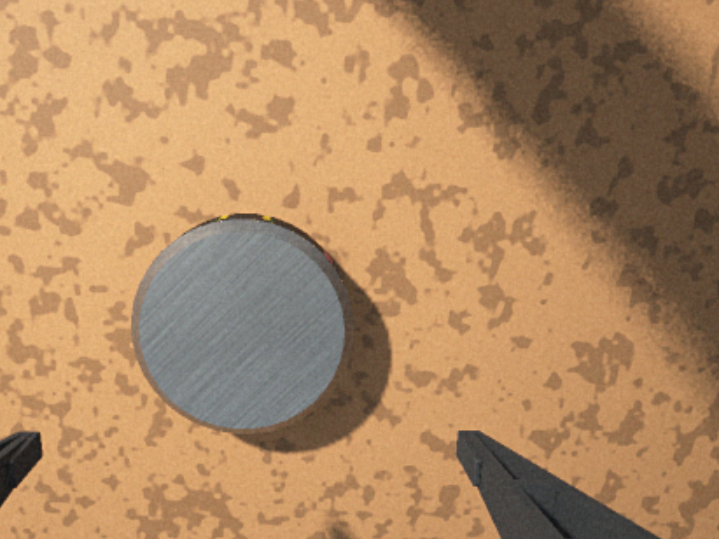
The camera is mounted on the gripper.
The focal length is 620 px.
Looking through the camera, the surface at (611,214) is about 275 millimetres away.
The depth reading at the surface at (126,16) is 239 millimetres.
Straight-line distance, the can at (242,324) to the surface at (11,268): 105 millimetres.
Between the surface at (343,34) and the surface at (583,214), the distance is 123 millimetres.
